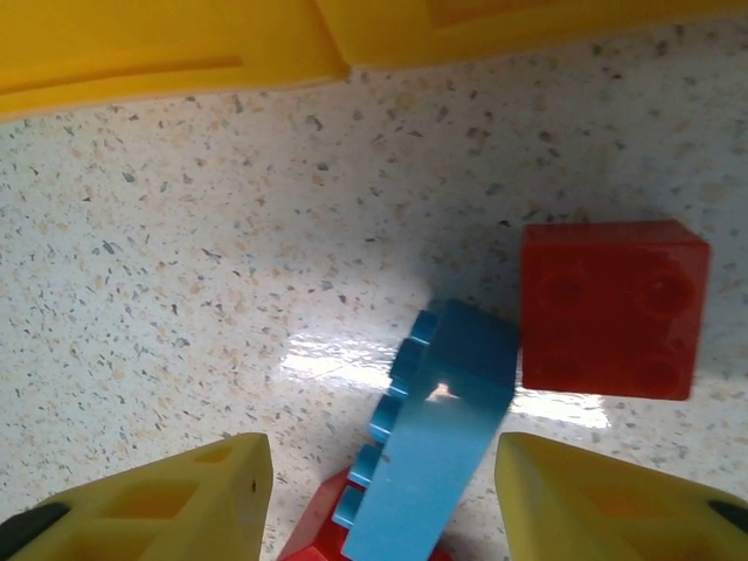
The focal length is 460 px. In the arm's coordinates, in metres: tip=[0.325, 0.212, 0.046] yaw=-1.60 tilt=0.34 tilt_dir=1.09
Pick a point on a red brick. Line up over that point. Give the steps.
Red brick: at (614, 305)
Going straight down, the gripper lands at: (387, 445)
Offset right in the image: about 0.041 m
Offset up in the image: about 0.031 m
Image right, in the arm's axes = (cos(yaw), sin(yaw)) = (cos(-1.60), sin(-1.60)) = (-0.029, -1.000)
Image up, in the arm's axes = (-sin(yaw), cos(yaw)) = (1.000, -0.029)
Move = offset right * image right + offset up * image up = 0.041 * (-0.029, -1.000) + 0.031 * (1.000, -0.029) = (0.030, -0.042) m
New position = tip + move = (0.325, 0.212) + (0.030, -0.042) = (0.355, 0.170) m
Distance to move = sqrt(0.030^2 + (-0.042)^2) = 0.052 m
Already lined up (within 0.02 m)? 0.052 >= 0.02, so no
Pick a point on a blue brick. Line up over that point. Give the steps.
Blue brick: at (438, 438)
Going straight down, the gripper lands at: (387, 445)
Offset right in the image: about 0.011 m
Offset up in the image: about 0.003 m
Image right, in the arm's axes = (cos(yaw), sin(yaw)) = (cos(-1.60), sin(-1.60)) = (-0.029, -1.000)
Image up, in the arm's axes = (-sin(yaw), cos(yaw)) = (1.000, -0.029)
Move = offset right * image right + offset up * image up = 0.011 * (-0.029, -1.000) + 0.003 * (1.000, -0.029) = (0.003, -0.011) m
New position = tip + move = (0.325, 0.212) + (0.003, -0.011) = (0.328, 0.201) m
Distance to move = sqrt(0.003^2 + (-0.011)^2) = 0.011 m
Already lined up (within 0.02 m)? 0.011 < 0.02, so yes
